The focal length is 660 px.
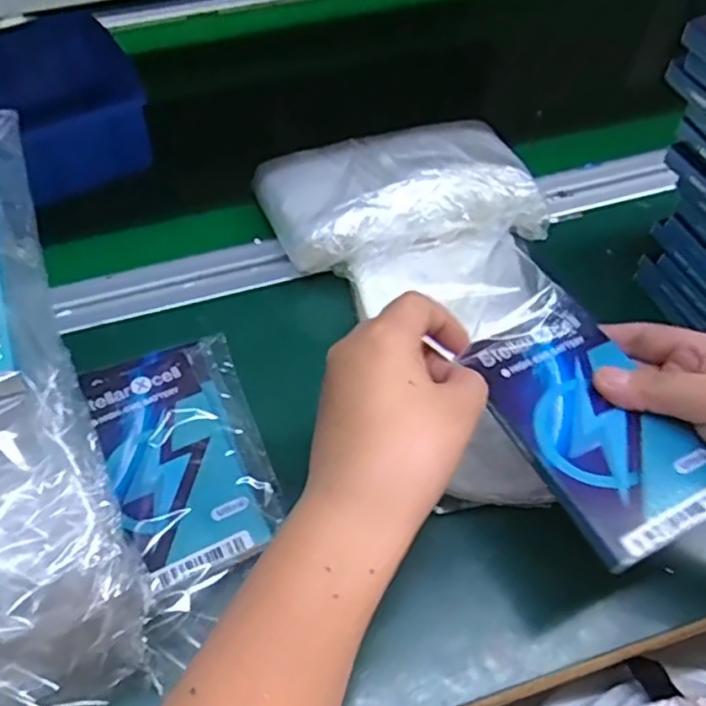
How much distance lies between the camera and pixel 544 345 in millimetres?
352

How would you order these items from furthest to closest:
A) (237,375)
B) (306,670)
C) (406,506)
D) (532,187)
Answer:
(532,187) > (237,375) > (406,506) > (306,670)

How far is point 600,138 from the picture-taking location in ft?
1.996

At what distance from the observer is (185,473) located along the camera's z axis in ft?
1.151

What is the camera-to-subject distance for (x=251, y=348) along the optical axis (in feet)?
1.452

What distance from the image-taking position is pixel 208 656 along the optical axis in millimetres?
227

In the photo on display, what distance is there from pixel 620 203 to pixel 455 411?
0.333 meters

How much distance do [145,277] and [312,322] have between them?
12.4 cm

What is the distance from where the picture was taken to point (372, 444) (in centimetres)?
25.9

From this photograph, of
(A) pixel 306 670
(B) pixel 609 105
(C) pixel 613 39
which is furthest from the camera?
(B) pixel 609 105

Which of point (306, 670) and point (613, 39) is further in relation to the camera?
point (613, 39)

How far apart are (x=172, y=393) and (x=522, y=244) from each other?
267 mm

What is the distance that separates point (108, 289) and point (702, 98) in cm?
38.2

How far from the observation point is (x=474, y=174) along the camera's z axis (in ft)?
1.527

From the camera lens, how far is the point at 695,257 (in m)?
0.427

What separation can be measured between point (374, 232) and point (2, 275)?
0.858 ft

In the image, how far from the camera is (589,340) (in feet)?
1.170

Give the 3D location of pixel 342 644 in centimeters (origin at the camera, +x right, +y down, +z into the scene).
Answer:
(-0.4, 10.5, 22.7)

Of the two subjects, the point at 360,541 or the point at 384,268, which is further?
the point at 384,268

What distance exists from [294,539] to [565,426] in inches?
6.04

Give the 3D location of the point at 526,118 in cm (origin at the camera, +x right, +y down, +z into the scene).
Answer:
(23.4, -31.2, 94.9)

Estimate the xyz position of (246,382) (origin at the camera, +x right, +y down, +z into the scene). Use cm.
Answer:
(-6.8, 2.1, 41.7)

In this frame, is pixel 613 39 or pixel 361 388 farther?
pixel 613 39
